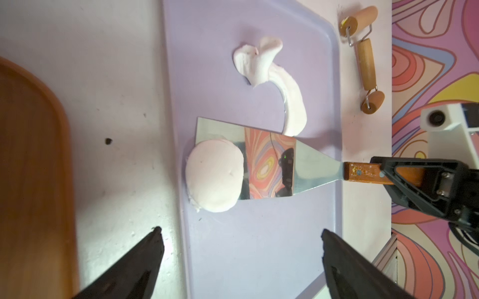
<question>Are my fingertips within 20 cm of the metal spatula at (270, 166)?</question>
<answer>yes</answer>
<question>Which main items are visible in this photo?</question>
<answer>Purple board, white dough-like pieces, flat metal tool, wooden-handled tool, brown item, patterned covering, mechanical gripper</answer>
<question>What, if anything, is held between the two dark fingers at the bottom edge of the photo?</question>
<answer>Nothing; the fingers are apart.</answer>
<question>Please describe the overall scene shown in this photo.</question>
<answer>A pale purple board or tray lies on a light surface, with soft white dough-like pieces on it and a flat, shiny metal tool above it, held by a black mechanical gripper on the right. A brown item is at the left edge, a wooden-handled tool is near the top right, and a colourful swirling pattern covers the right side. Two dark gripper fingers are visible at the bottom edge.</answer>
